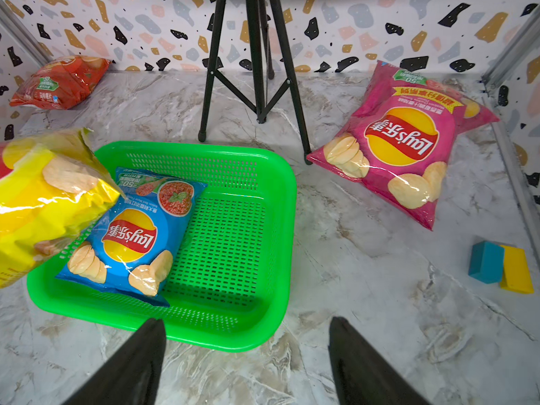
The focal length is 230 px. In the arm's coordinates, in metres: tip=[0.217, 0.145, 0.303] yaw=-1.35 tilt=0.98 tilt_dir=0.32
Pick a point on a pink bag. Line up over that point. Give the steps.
Pink bag: at (401, 145)
Spot straight below the gripper: (272, 334)
Error right in the picture ≈ 0.210 m
Error up in the picture ≈ 0.240 m
Picture right, in the arm's axes = (cos(yaw), sin(yaw)) = (cos(-1.35), sin(-1.35)) = (0.219, -0.976)
Picture up, in the arm's axes = (-sin(yaw), cos(yaw)) = (0.976, 0.219)
Move = error right × picture right + error up × picture up = 0.210 × (0.219, -0.976) + 0.240 × (0.976, 0.219) = (0.280, -0.152) m
Goal = tip + move = (0.217, 0.145) + (0.280, -0.152) = (0.497, -0.007) m
Distance to move = √(0.280² + (-0.152)²) = 0.319 m
Lined up already (within 0.02 m)? 0.319 ≥ 0.02, so no
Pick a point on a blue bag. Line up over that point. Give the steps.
Blue bag: at (132, 234)
Spot straight below the gripper: (272, 334)
Error right in the picture ≈ -0.207 m
Error up in the picture ≈ 0.121 m
Picture right, in the arm's axes = (cos(yaw), sin(yaw)) = (cos(-1.35), sin(-1.35)) = (0.219, -0.976)
Picture up, in the arm's axes = (-sin(yaw), cos(yaw)) = (0.976, 0.219)
Move = error right × picture right + error up × picture up = -0.207 × (0.219, -0.976) + 0.121 × (0.976, 0.219) = (0.073, 0.229) m
Goal = tip + move = (0.217, 0.145) + (0.073, 0.229) = (0.290, 0.374) m
Distance to move = √(0.073² + 0.229²) = 0.240 m
Lined up already (within 0.02 m)? 0.240 ≥ 0.02, so no
